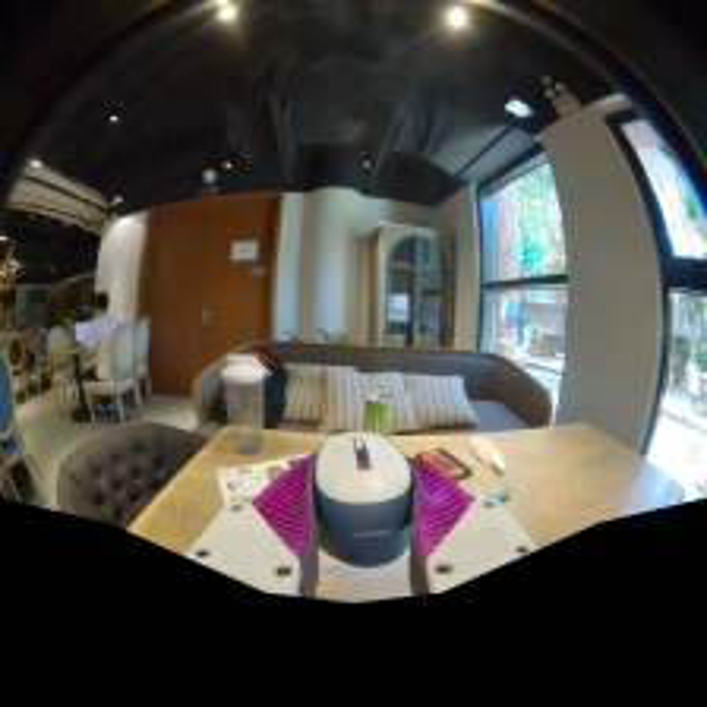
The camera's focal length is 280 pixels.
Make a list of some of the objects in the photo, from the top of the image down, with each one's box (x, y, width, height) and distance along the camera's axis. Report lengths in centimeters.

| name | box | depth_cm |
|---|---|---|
| glass door cabinet | [372, 224, 79, 123] | 282.3 |
| white dining chair | [136, 316, 16, 82] | 247.4 |
| white dining chair | [82, 322, 60, 101] | 188.8 |
| gray sofa | [193, 341, 359, 98] | 148.4 |
| black backpack | [215, 347, 72, 82] | 142.8 |
| clear plastic bottle | [221, 354, 47, 100] | 52.8 |
| striped pillow | [284, 363, 47, 60] | 151.3 |
| striped pillow | [319, 369, 101, 63] | 138.3 |
| striped pillow | [404, 376, 76, 53] | 136.4 |
| green can | [363, 391, 32, 48] | 53.0 |
| black and orange box | [417, 448, 56, 35] | 53.9 |

